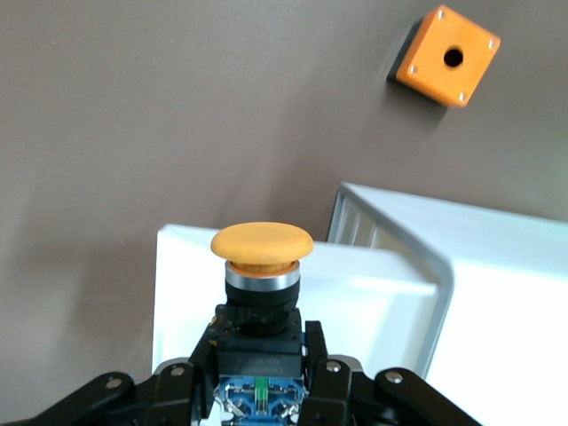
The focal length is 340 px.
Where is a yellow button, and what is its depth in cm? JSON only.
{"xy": [259, 248], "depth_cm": 12.7}
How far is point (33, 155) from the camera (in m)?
0.42
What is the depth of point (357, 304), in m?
0.21
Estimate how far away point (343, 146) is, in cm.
43.9
